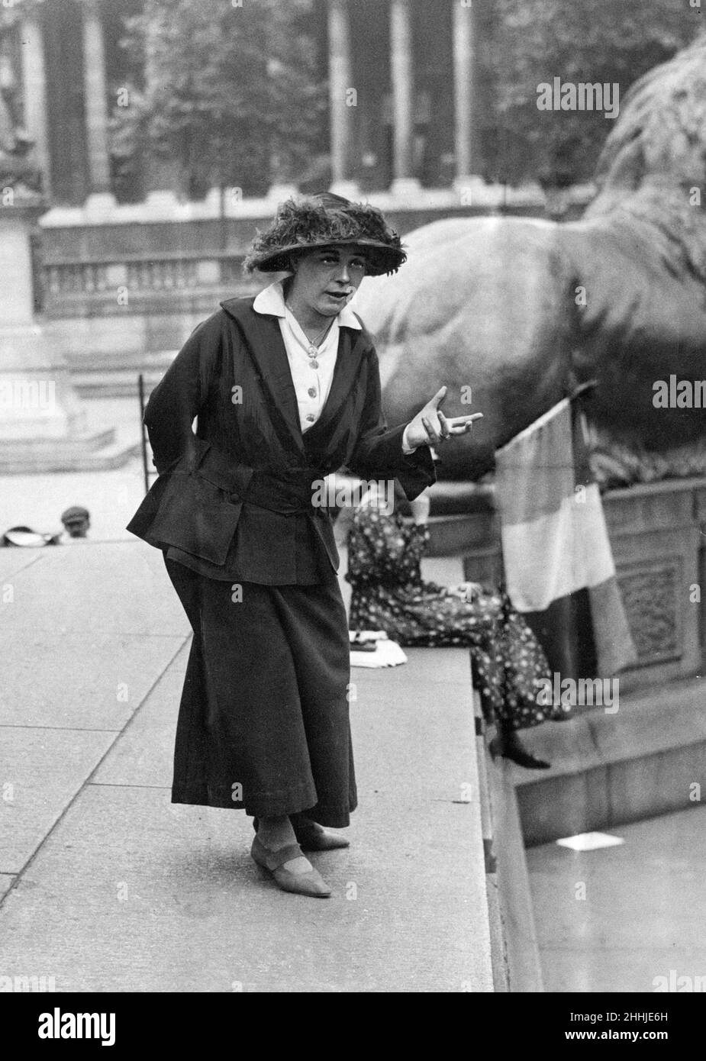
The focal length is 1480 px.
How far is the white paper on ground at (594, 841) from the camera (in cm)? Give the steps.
Edges: (559, 847), (620, 837)
Actual size ≈ 34.6 cm
Apparent size = √((620 - 559)² + (847 - 837)²) = 62 px
Depth = focal length × actual size / apparent size = 1480 × 34.6 / 62 = 825.9 cm
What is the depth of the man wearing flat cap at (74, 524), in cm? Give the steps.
Edges: (75, 505), (75, 539)
Actual size ≈ 23.1 cm
Apparent size = 539 - 505 = 34 px
Depth = focal length × actual size / apparent size = 1480 × 23.1 / 34 = 1005.5 cm
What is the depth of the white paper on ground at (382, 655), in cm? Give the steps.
Edges: (349, 661), (406, 655)
Actual size ≈ 25.0 cm
Apparent size = √((406 - 349)² + (661 - 655)²) = 57 px
Depth = focal length × actual size / apparent size = 1480 × 25.0 / 57 = 649.1 cm
